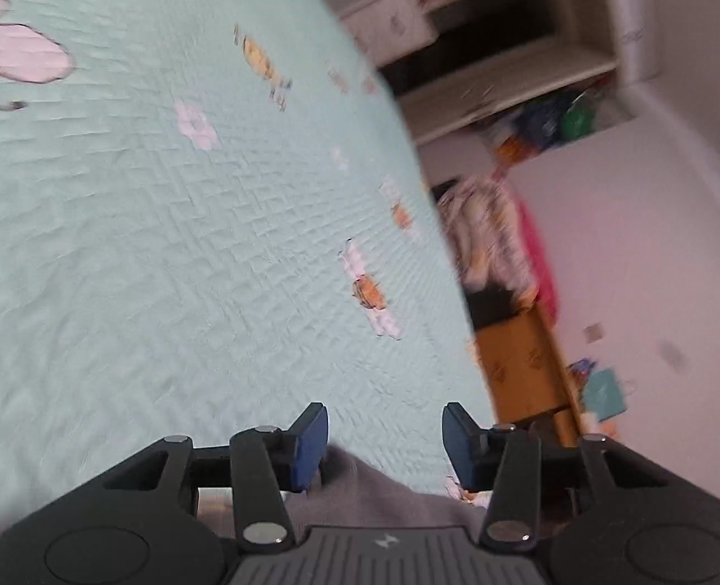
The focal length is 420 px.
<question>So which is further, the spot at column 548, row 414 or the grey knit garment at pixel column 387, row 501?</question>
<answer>the spot at column 548, row 414</answer>
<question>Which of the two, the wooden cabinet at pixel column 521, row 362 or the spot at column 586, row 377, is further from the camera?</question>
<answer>the spot at column 586, row 377</answer>
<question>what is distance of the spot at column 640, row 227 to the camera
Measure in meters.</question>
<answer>~1.93 meters</answer>
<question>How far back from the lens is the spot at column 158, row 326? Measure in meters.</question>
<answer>~0.22 meters</answer>
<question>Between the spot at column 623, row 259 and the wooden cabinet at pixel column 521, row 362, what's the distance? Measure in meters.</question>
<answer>~1.01 meters</answer>
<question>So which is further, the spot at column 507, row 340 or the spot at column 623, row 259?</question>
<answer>the spot at column 623, row 259</answer>
